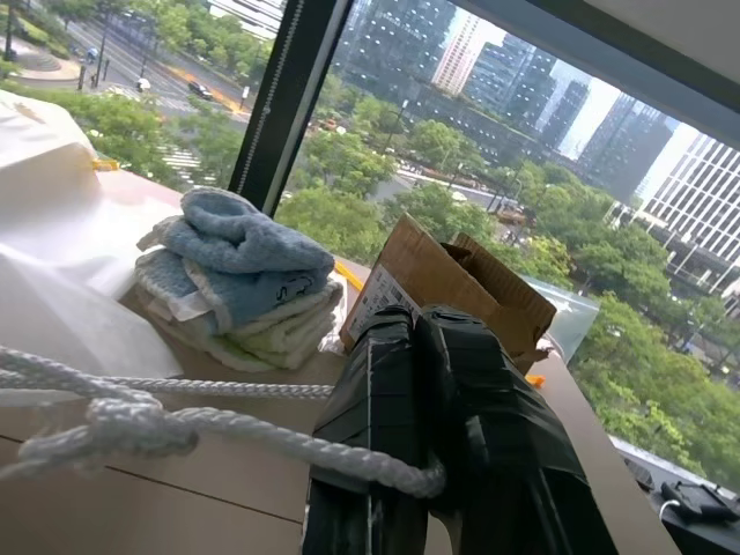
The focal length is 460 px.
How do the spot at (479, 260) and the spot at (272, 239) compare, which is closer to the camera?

Should be the spot at (272, 239).

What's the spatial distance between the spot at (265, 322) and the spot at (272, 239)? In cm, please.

Roughly 6.5 centimeters in a straight line.

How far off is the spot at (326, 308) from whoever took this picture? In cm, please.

The camera is 39.2 centimeters from the spot at (326, 308).

